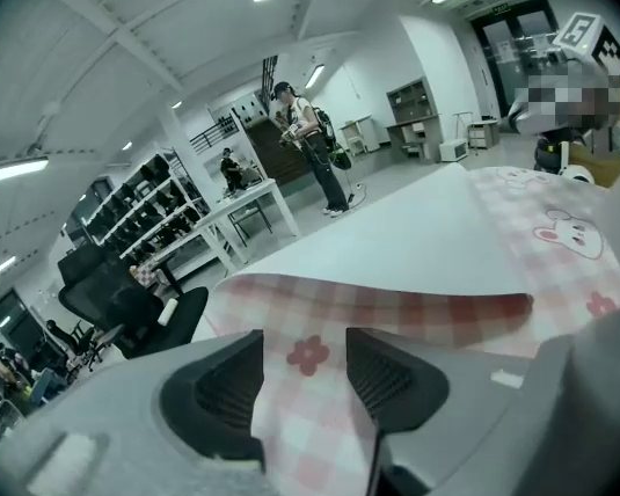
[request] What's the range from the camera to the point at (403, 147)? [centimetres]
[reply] That's 282.8cm.
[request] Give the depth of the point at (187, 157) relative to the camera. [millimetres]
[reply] It's about 2107mm away.
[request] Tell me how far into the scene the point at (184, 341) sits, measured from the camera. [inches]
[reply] 26.1in.
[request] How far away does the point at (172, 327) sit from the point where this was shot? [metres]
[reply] I'd estimate 0.754m.
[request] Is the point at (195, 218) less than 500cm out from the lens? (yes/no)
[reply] yes
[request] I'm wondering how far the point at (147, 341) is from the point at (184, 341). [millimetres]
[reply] approx 348mm
